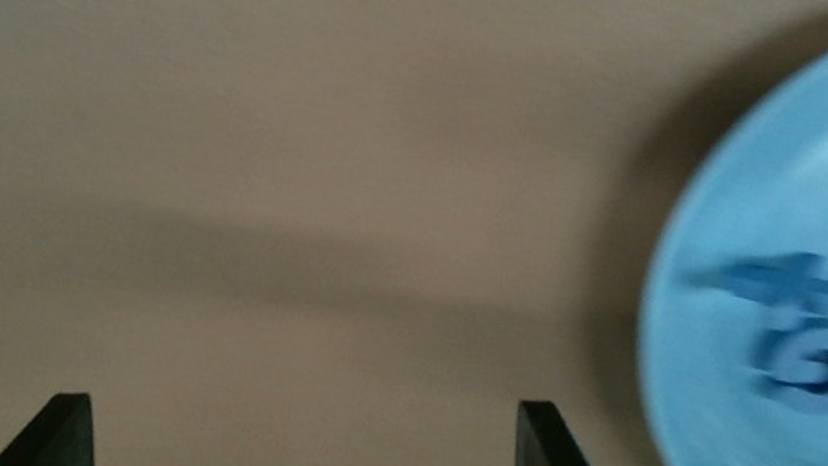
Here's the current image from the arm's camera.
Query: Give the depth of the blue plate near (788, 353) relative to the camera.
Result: 233 mm.
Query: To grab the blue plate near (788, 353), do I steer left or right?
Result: Right.
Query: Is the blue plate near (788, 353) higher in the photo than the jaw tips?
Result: Yes.
